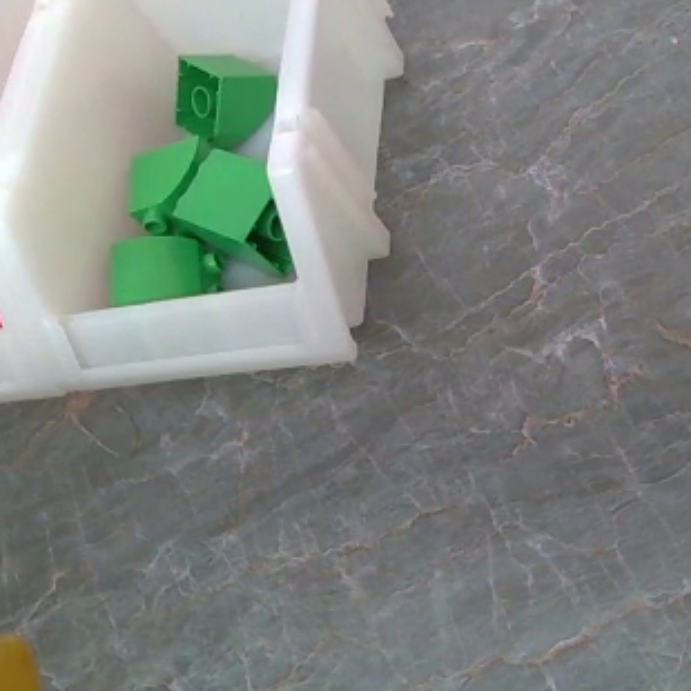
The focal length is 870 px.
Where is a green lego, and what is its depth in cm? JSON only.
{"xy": [150, 266], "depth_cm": 33.2}
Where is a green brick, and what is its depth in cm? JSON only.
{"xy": [161, 172], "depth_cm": 34.2}
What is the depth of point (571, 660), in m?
0.253
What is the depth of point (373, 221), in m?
0.325
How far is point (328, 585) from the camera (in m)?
0.288
